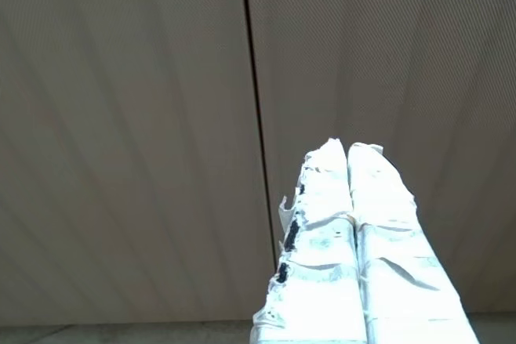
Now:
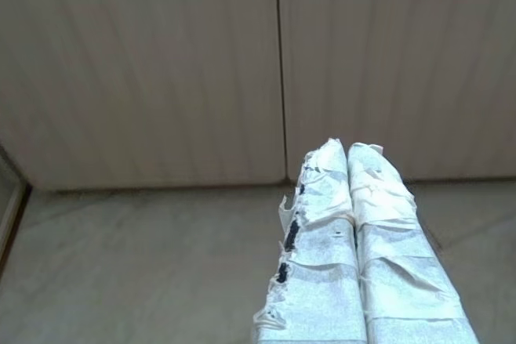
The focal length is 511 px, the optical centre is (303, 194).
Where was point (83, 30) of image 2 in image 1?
[11, 196]
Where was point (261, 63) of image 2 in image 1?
[246, 224]
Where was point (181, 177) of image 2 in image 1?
[154, 314]
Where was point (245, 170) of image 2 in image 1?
[230, 308]
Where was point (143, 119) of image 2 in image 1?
[101, 270]
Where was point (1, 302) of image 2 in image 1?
out of view
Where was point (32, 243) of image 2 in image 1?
out of view
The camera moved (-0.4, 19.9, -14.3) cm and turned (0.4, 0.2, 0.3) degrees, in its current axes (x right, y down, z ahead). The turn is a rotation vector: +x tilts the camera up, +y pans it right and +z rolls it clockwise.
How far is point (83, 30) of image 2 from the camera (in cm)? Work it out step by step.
In image 1: (11, 196)
Lens distortion: small
Without the rotation = (11, 196) rotated by (-0.4, -0.2, -0.3) degrees = (9, 201)
Parallax in y = 201 − 30 = 171 px
Pixels from centre = 201 − 194 = 7 px
Depth = (focal length × move down − pixels from centre × move ahead) ÷ parallax = (511 × 19.9 − 7 × (-14.3)) ÷ 171 = (10168.9 − (-100.1)) ÷ 171 = 10269 ÷ 171 = 60.1 cm
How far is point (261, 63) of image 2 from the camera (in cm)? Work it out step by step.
In image 1: (246, 224)
Lens distortion: small
Without the rotation = (246, 224) rotated by (-0.4, -0.2, -0.3) degrees = (244, 228)
Parallax in y = 228 − 63 = 165 px
Pixels from centre = 228 − 194 = 34 px
Depth = (focal length × move down − pixels from centre × move ahead) ÷ parallax = (511 × 19.9 − 34 × (-14.3)) ÷ 165 = (10168.9 − (-486.2)) ÷ 165 = 10655.1 ÷ 165 = 64.6 cm
